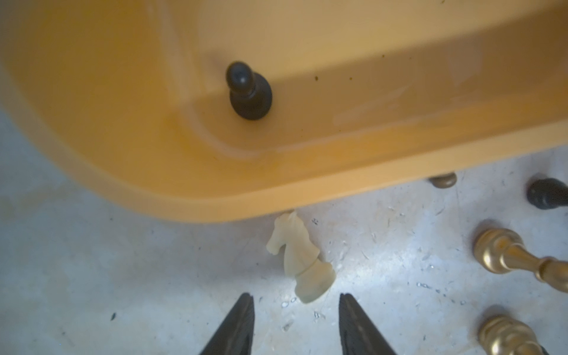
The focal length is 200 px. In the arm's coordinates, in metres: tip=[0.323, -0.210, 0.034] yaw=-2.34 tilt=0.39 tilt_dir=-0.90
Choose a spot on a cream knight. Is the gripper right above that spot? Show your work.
Cream knight: pixel (296, 246)
Where the gripper would land: (288, 280)
Gap right in the picture ≈ 0.005 m
Gap up in the picture ≈ 0.018 m
Picture right, in the arm's axes = (cos(yaw), sin(yaw)) = (cos(-2.34), sin(-2.34)) = (-0.696, -0.718)
Picture up, in the arm's axes = (-sin(yaw), cos(yaw)) = (0.718, -0.696)
Move = gap right × picture right + gap up × picture up = 0.005 × (-0.696, -0.718) + 0.018 × (0.718, -0.696) = (0.009, -0.016) m
New position = tip + move = (0.323, -0.210) + (0.009, -0.016) = (0.332, -0.226) m
Distance to move = √(0.009² + (-0.016)²) = 0.018 m
Lined up (within 0.02 m)? 0.018 < 0.02, so yes
